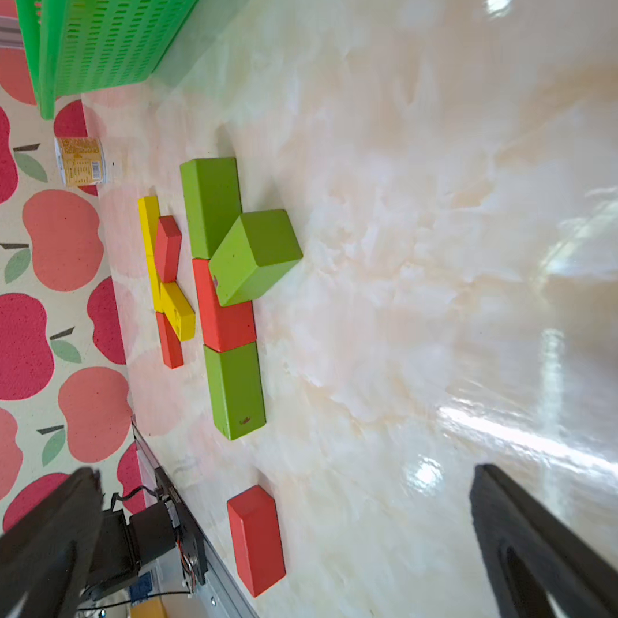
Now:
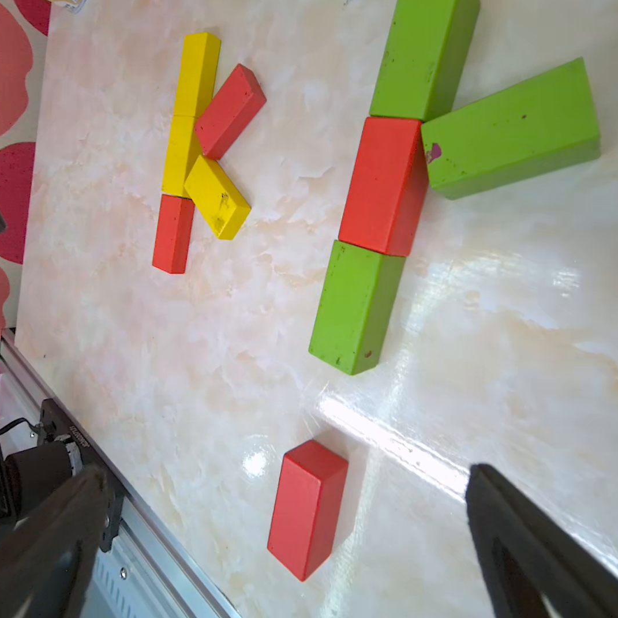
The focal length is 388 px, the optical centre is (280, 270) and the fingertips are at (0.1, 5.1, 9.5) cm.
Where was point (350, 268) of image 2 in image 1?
[211, 363]
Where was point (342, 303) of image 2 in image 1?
[215, 389]
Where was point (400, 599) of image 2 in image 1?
[320, 605]
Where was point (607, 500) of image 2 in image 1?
[374, 518]
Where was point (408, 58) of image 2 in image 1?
[193, 219]
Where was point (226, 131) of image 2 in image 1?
[166, 262]
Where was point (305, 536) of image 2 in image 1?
[249, 562]
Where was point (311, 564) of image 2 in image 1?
[262, 583]
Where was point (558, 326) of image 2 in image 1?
[321, 384]
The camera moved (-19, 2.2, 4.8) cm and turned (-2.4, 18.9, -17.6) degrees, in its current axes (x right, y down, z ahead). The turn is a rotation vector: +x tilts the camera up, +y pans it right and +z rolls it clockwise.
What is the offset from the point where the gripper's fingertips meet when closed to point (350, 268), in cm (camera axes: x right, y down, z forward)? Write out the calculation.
In image 1: (211, 363)
Lens distortion: small
Corrected for the turn = (211, 363) rotated by (2.4, -18.9, 17.6) degrees = (41, 308)
Parallax in x = 41 − 350 = -309 px
Pixels from centre = 41 − 280 = -239 px
Depth = (focal length × move right − pixels from centre × move ahead) / parallax = (388 × (-19) − (-239) × 4.8) / (-309) = (-7372 − (-1147.2)) / (-309) = -6224.8 / (-309) = 20.1 cm
Right of the camera = (x − centre x) × depth / focal length = (350 − 280) × 20.1 / 388 = 3.6 cm
Down from the camera = (y − centre y) × depth / focal length = (268 − 270) × 20.1 / 388 = -0.1 cm
From the fingertips = (right, down, depth) − fingertips = (3.6, -0.1, 20.1) − (0.1, 5.1, 9.5) = (3.5, -5.2, 10.6) cm
Would the fingertips close on that exact spot? no
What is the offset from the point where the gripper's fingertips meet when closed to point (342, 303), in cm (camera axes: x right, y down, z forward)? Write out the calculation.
In image 1: (215, 389)
Lens distortion: small
Corrected for the turn = (215, 389) rotated by (2.4, -18.9, 17.6) degrees = (37, 337)
Parallax in x = 37 − 342 = -305 px
Pixels from centre = 37 − 280 = -243 px
Depth = (focal length × move right − pixels from centre × move ahead) / parallax = (388 × (-19) − (-243) × 4.8) / (-305) = (-7372 − (-1166.4)) / (-305) = -6205.6 / (-305) = 20.3 cm
Right of the camera = (x − centre x) × depth / focal length = (342 − 280) × 20.3 / 388 = 3.2 cm
Down from the camera = (y − centre y) × depth / focal length = (303 − 270) × 20.3 / 388 = 1.7 cm
From the fingertips = (right, down, depth) − fingertips = (3.2, 1.7, 20.3) − (0.1, 5.1, 9.5) = (3.1, -3.4, 10.8) cm
Would the fingertips close on that exact spot? no
